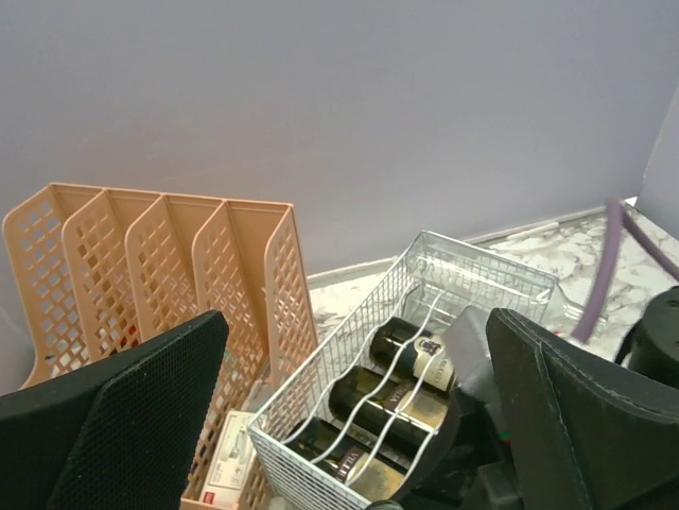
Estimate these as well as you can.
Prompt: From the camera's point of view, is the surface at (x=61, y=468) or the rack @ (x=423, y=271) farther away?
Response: rack @ (x=423, y=271)

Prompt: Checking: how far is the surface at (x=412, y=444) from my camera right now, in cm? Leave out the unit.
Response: 50.5

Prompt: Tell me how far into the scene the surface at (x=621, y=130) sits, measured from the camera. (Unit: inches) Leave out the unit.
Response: 32.7

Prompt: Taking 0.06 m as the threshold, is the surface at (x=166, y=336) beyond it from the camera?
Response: yes

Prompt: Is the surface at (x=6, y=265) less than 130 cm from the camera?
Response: yes

